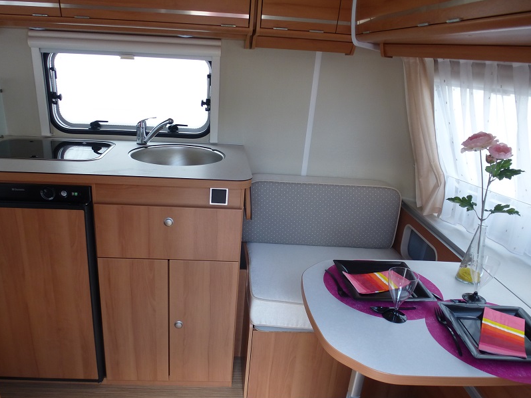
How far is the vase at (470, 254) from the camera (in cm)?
120.3
